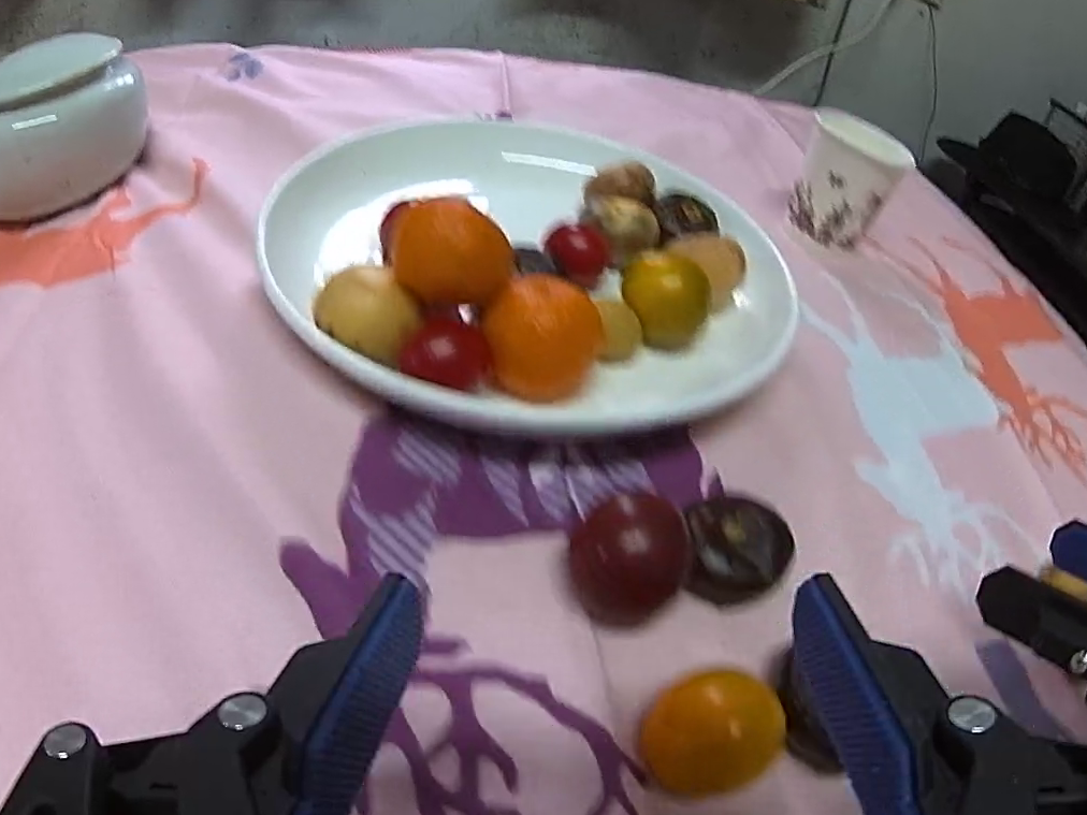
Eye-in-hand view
- Laying a cloth over one half of the frame, right or left, which half leaves the paper cup uncovered?
- left
- In a copy of this image mirrored left-to-right, is the paper cup to the right or left of the dark red fruit at column 629, row 556?
- left
- Is it correct to say that the dark brown fruit at column 740, row 551 sits farther from the camera than the paper cup?
- no
